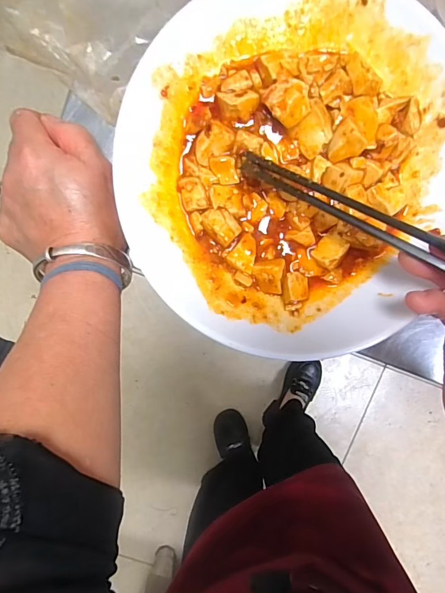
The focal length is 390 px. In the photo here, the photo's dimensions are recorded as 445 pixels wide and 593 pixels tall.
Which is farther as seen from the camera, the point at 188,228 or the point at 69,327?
the point at 188,228

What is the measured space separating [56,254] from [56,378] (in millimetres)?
90

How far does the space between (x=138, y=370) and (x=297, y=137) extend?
2.937 ft

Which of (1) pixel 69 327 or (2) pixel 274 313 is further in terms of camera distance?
(2) pixel 274 313

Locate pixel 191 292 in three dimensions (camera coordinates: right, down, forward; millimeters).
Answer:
(-19, -1, 237)

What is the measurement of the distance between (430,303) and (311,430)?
73.9cm

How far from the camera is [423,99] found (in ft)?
0.812

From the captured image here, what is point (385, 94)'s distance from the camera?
253mm

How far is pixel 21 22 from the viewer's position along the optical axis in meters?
0.244

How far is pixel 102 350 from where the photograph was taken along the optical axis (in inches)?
8.39

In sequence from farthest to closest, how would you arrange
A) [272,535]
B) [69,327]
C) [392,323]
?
[272,535]
[392,323]
[69,327]

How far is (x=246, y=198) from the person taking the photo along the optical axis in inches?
9.92

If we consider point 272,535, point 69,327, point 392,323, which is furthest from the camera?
point 272,535

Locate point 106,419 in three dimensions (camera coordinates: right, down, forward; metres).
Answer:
(-0.060, 0.064, 0.196)

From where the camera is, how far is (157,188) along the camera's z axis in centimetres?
24.1

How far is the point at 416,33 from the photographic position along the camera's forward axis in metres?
0.236

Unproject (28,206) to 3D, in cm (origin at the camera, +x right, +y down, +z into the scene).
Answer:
(-11.9, -5.4, 24.8)

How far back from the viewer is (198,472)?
1.048 meters

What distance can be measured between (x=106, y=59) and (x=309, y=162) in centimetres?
13.5

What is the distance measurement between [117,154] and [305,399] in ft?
2.883

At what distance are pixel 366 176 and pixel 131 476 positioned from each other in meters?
1.055

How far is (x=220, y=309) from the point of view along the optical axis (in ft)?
0.788

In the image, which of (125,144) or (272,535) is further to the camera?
(272,535)
